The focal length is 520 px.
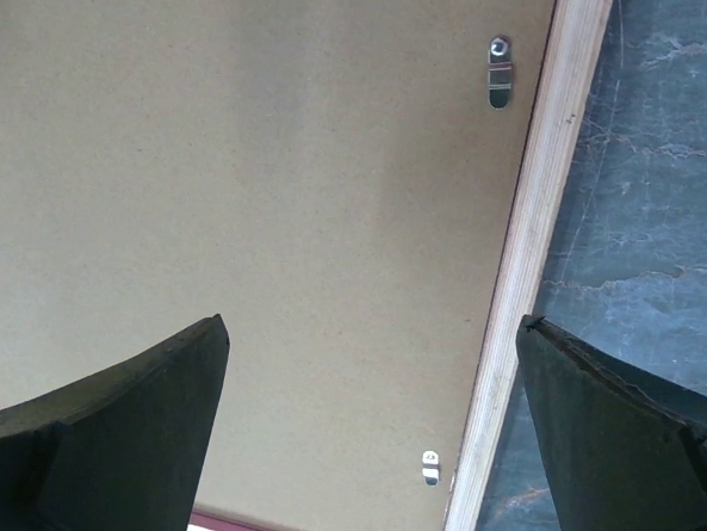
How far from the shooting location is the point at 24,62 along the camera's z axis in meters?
0.225

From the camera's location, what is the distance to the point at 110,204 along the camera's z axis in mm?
251

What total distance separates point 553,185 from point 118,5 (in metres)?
0.183

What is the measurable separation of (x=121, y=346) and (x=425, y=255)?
0.588 ft

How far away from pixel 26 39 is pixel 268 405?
20.5 centimetres

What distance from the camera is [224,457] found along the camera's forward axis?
31.3 centimetres

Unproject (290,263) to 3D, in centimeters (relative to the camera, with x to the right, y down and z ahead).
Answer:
(-3.0, -0.1, 24.7)

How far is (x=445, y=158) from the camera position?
0.205m

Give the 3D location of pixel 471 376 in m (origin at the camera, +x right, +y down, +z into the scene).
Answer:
(0.057, 0.054, 0.247)

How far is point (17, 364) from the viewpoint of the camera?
32.1 centimetres

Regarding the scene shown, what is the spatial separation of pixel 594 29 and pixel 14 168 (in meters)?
0.259

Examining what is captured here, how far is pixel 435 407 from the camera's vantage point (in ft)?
0.853

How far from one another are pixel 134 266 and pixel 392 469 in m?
0.176

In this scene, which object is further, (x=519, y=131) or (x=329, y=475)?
(x=329, y=475)

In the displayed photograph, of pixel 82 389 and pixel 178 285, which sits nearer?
pixel 82 389

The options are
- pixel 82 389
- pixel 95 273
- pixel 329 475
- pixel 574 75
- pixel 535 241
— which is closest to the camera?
pixel 82 389

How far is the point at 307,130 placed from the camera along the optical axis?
0.216 meters

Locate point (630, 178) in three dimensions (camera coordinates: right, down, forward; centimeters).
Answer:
(10.5, -3.3, 19.0)

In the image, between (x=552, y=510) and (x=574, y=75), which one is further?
(x=552, y=510)

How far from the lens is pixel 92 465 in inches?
3.18

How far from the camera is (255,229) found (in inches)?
9.58

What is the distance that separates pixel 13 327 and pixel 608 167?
32.4 cm

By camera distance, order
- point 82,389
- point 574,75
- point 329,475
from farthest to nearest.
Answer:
point 329,475 → point 574,75 → point 82,389
